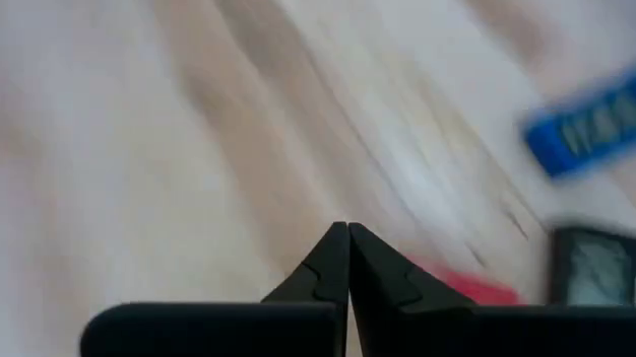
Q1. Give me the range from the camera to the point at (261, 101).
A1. Approximately 7.2 in.

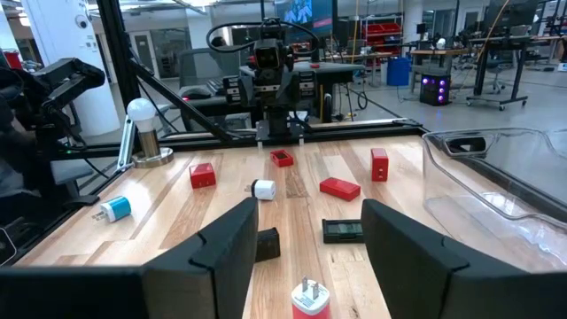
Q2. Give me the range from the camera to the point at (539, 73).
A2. Approximately 215.4 in.

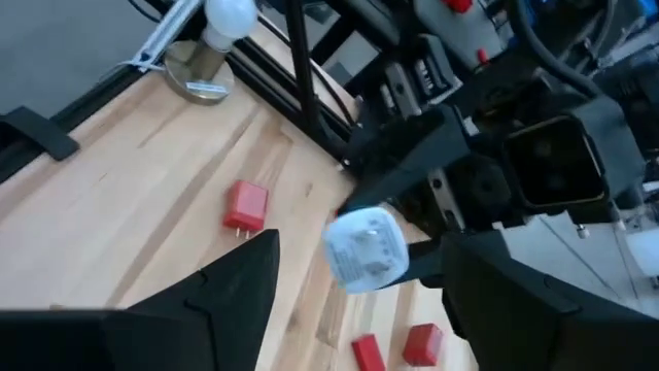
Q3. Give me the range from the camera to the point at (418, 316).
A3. Approximately 22.5 in.

